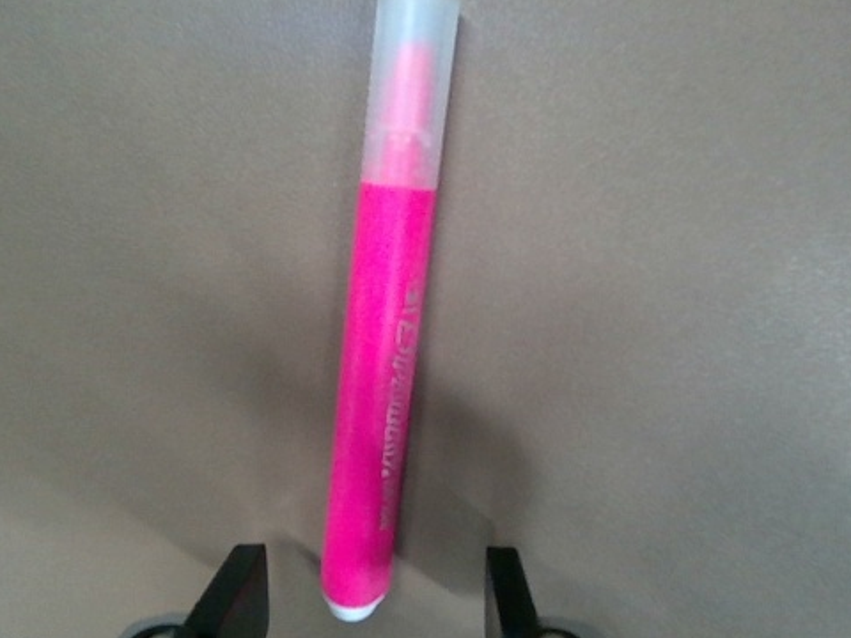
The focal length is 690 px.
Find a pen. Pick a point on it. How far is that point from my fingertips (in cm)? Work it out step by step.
Where the fingertips would meet: pixel (381, 585), depth ≈ 16.4 cm
Pen: pixel (383, 367), depth ≈ 13.6 cm
Ahead = object depth - fingertip depth = 13.6 - 16.4 = -2.8 cm
Right of the fingertips ≈ 0.2 cm
Down from the fingertips ≈ -5.3 cm
Straight-line distance = √(ahead² + right² + down²) = √((-2.8)² + 0.2² + (-5.3)²) = 6.0 cm
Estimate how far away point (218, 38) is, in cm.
13.6
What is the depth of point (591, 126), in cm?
13.5
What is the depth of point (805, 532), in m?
0.15
